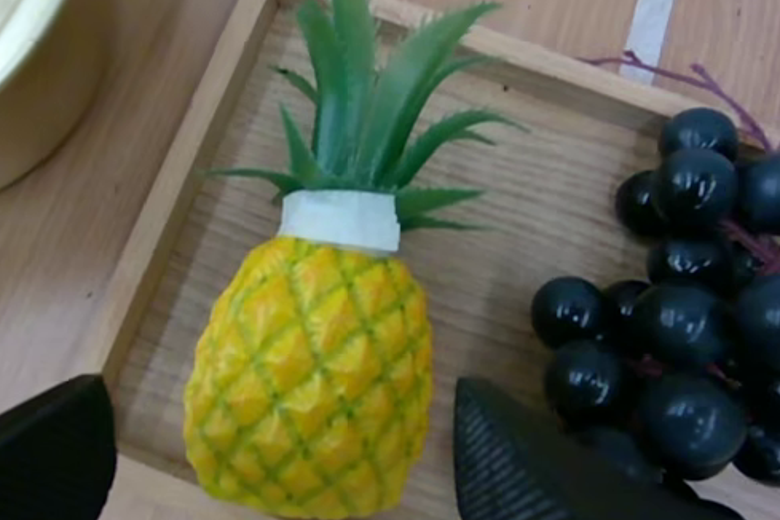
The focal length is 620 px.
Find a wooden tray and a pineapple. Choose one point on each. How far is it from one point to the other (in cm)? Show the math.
Wooden tray: at (549, 179), depth ≈ 19.6 cm
Pineapple: at (308, 388), depth ≈ 12.7 cm
Offset in the image plane ≈ 8.7 cm
Depth offset = 19.6 - 12.7 = 6.9 cm
Distance = √(offset in the image plane² + depth offset²) = √(8.7² + 6.9²) = 11.1 cm
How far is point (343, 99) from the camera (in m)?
0.148
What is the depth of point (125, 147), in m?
0.208
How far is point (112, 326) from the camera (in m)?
0.171
